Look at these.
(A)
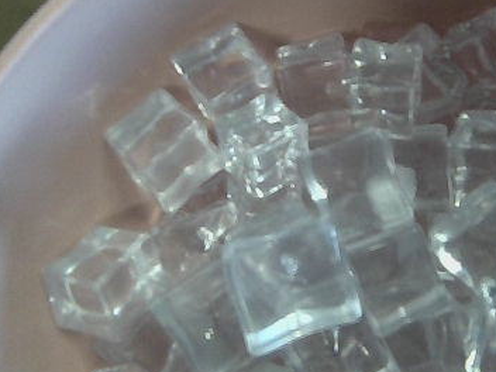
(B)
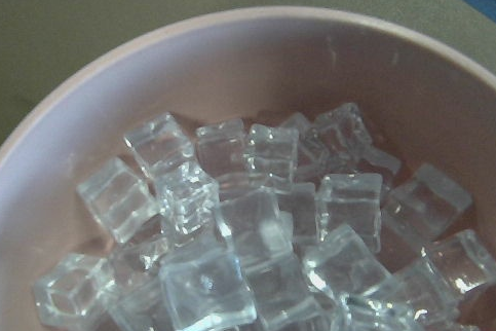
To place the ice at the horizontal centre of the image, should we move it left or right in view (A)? right
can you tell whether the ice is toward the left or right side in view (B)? left
